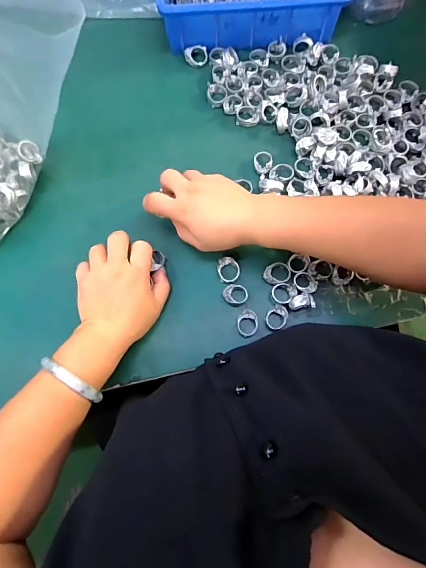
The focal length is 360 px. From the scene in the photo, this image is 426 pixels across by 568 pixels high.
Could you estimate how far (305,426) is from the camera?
21.4 cm

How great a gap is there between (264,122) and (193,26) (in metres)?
0.150

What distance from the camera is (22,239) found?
1.464ft

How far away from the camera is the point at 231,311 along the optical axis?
412 mm

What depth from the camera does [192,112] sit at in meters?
0.474

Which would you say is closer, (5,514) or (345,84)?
(5,514)

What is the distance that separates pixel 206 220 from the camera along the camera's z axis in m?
0.377

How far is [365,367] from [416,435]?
59mm

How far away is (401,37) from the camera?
1.920 feet

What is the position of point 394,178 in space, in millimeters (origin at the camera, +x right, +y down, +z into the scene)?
(212, -123, 426)

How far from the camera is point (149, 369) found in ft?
1.329

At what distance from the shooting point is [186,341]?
1.346ft

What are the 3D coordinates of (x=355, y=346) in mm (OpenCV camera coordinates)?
(105, 46, 267)

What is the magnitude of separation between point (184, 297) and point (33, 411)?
18.7 cm

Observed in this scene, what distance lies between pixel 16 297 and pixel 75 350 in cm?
14.3

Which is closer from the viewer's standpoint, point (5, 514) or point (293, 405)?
point (293, 405)

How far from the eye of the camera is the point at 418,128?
450mm

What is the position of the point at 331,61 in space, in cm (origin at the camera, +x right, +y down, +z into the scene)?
(15.6, -29.4, 48.2)

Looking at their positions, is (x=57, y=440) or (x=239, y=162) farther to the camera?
(x=239, y=162)

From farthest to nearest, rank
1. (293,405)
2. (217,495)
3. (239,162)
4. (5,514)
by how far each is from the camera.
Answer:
(239,162) > (5,514) > (293,405) > (217,495)

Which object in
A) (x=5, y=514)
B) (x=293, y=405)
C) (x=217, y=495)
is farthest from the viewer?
(x=5, y=514)

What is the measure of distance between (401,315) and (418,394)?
0.224 m

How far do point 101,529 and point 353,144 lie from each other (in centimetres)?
46.5
